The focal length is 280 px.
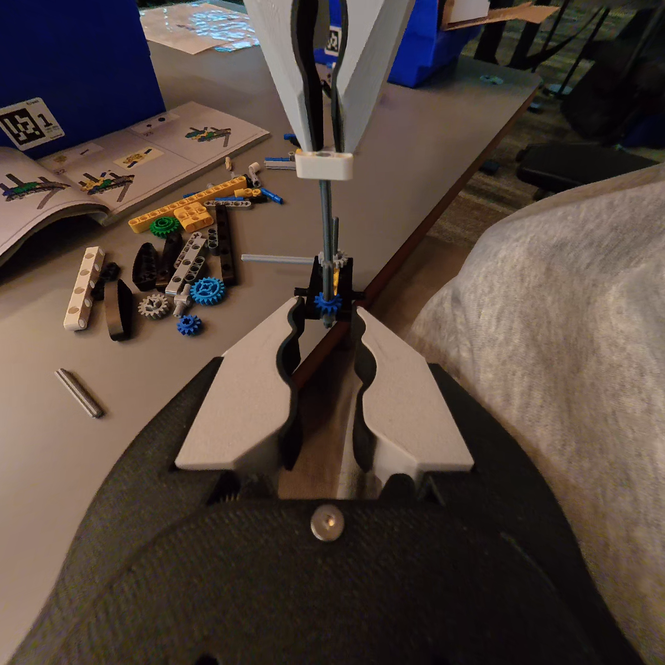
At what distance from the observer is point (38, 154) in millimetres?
261

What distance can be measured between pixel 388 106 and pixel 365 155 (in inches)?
5.23

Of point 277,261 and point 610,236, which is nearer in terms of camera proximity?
point 610,236

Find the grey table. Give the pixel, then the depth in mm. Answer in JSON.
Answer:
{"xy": [414, 151], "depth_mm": 302}

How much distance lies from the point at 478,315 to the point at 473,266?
0.03 metres

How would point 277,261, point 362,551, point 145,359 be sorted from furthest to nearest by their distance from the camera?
1. point 277,261
2. point 145,359
3. point 362,551

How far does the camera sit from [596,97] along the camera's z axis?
1.35 metres

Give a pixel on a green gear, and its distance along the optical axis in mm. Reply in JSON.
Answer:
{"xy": [165, 227], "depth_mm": 213}

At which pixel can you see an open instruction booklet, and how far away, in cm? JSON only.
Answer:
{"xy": [144, 158], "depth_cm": 27.0}

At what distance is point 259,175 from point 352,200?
95 mm

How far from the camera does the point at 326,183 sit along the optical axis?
115 millimetres

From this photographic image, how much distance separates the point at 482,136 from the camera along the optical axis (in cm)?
32.4

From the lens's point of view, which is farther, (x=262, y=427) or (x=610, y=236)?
(x=610, y=236)

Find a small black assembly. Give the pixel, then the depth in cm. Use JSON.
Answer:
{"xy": [333, 278], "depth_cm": 13.4}

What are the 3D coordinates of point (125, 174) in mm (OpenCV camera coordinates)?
(-188, -143, 254)

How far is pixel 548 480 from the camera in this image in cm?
7.1

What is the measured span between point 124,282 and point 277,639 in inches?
8.68

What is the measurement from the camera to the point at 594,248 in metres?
0.12

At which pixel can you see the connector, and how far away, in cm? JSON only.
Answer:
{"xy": [324, 165], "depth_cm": 10.8}

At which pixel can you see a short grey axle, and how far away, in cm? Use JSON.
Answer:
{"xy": [79, 393], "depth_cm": 14.6}

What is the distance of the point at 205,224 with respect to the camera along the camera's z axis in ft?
0.74

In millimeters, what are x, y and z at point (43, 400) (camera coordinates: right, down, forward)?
(-154, 36, 148)

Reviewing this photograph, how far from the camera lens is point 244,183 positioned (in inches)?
9.97
